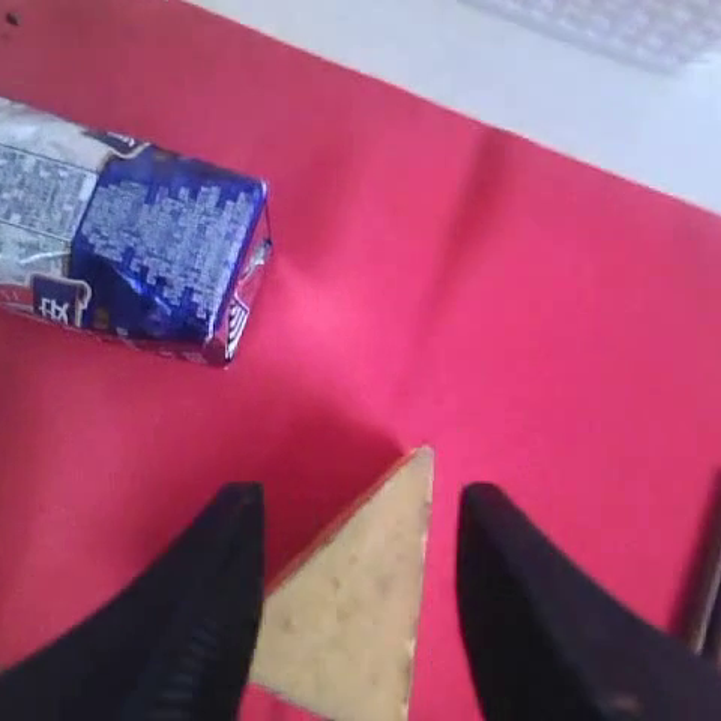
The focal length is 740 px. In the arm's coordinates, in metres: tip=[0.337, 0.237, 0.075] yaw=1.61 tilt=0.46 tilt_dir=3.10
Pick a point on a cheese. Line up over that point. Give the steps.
Cheese: at (344, 616)
Going straight down, the gripper lands at: (343, 480)
Error right in the image ≈ -0.001 m
Error up in the image ≈ -0.028 m
Image right, in the arm's axes = (cos(yaw), sin(yaw)) = (cos(1.61), sin(1.61)) = (-0.039, 0.999)
Image up, in the arm's axes = (-sin(yaw), cos(yaw)) = (-0.999, -0.039)
Move = error right * image right + error up * image up = -0.001 * (-0.039, 0.999) + (-0.028) * (-0.999, -0.039) = (0.028, 0.000) m
Target = tip + move = (0.337, 0.237) + (0.028, 0.000) = (0.365, 0.237) m
Length of the move = sqrt(0.028^2 + 0.000^2) = 0.028 m
Lined up before the move (within 0.02 m)? 0.028 >= 0.02, so no
